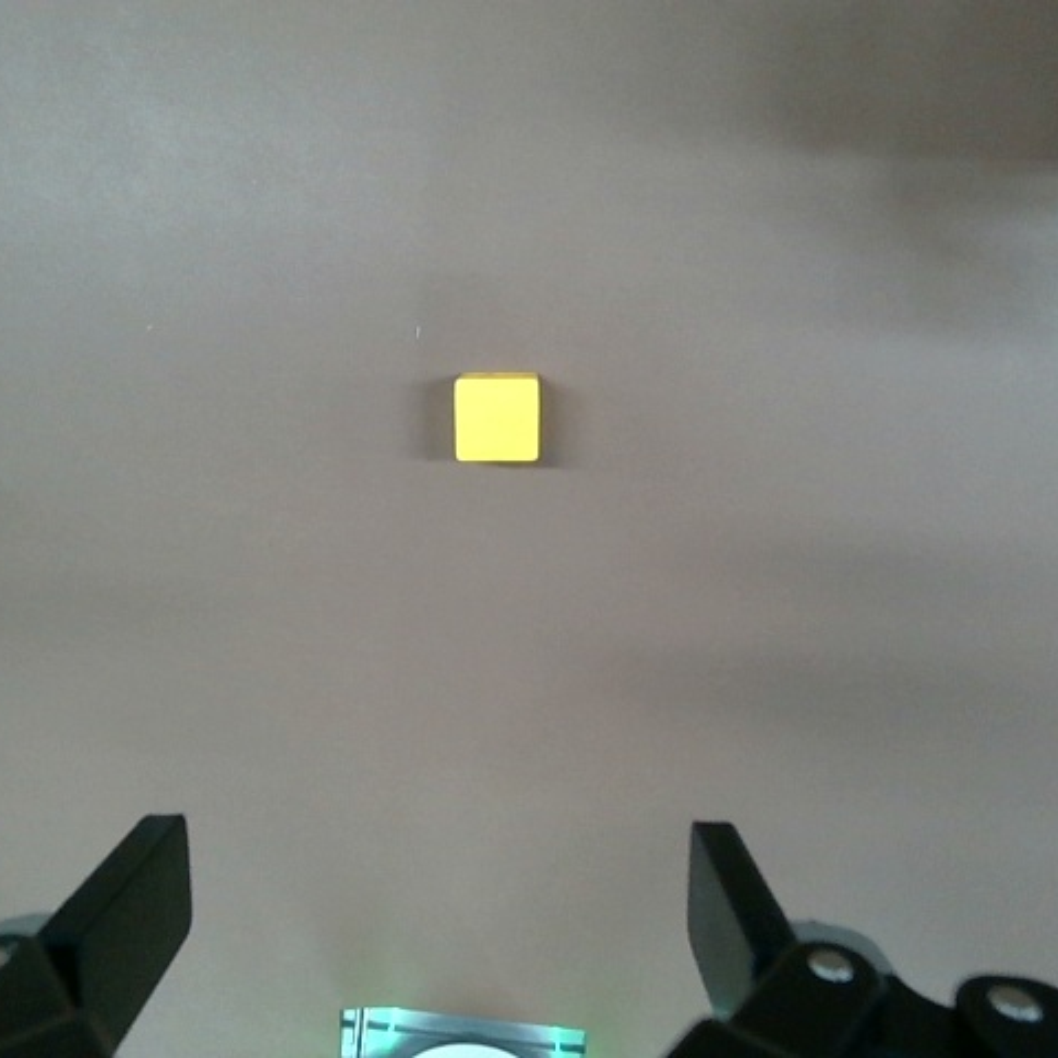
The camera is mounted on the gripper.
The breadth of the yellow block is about 2 inches.
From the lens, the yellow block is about 19 inches away.
